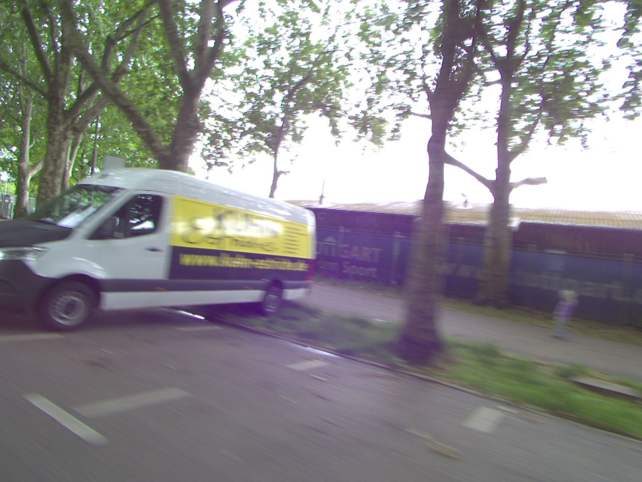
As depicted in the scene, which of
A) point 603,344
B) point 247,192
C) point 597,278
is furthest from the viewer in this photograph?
point 597,278

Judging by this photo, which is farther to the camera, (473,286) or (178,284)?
(473,286)

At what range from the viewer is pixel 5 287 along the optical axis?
5.04 metres

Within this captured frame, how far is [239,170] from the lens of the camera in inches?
859

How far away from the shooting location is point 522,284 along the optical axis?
13133mm

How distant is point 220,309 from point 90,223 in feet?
13.0

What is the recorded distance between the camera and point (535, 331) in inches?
390

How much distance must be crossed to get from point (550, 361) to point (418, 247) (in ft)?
11.1

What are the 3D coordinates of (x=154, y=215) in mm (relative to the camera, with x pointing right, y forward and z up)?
(-2776, 6769, 402)

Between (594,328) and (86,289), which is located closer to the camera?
(86,289)

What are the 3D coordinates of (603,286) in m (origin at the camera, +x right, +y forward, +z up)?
(8.76, 11.88, -1.37)

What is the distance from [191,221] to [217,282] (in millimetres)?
1263

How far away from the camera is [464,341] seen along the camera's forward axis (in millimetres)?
7642

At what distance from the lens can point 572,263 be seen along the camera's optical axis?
1226 centimetres

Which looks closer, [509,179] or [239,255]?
[239,255]

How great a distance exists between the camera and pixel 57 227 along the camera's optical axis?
563 centimetres

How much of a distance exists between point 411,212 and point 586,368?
14.8m

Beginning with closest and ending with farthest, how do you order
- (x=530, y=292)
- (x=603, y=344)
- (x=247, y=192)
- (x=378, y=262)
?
(x=247, y=192), (x=603, y=344), (x=530, y=292), (x=378, y=262)

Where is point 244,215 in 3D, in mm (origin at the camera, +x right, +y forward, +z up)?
(-1565, 8275, 502)

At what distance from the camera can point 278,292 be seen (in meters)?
9.27

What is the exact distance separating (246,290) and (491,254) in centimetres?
830

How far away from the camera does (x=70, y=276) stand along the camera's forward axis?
19.1ft

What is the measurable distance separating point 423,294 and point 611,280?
8843mm
